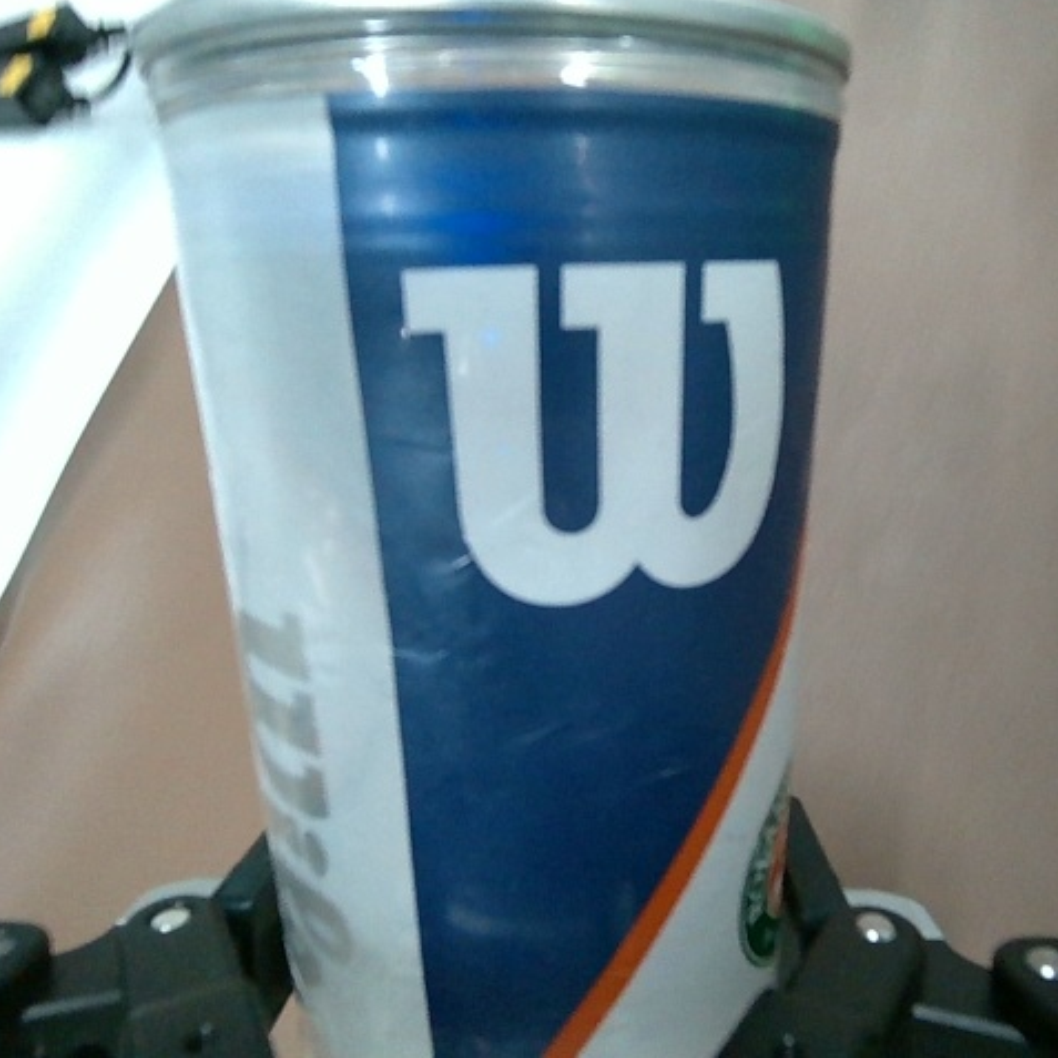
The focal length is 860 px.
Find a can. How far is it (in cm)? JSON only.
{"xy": [504, 238], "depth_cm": 7.0}
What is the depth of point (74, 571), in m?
0.417
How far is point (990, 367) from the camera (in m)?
0.328
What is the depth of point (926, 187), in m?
0.376
